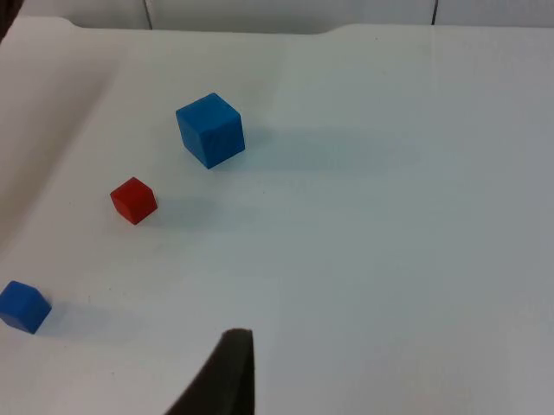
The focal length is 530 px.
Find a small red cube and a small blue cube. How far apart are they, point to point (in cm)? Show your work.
Small red cube: at (134, 199), depth ~ 49.7 cm
Small blue cube: at (23, 306), depth ~ 42.8 cm
Gap in the image plane ~ 11.3 cm
Depth gap = 49.7 - 42.8 = 6.9 cm
Straight-line distance = sqrt(gap in the image plane**2 + depth gap**2) = sqrt(11.3**2 + 6.9**2) = 13.2 cm
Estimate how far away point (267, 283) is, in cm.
46.0
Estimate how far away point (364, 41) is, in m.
0.697
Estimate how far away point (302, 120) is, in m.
0.600
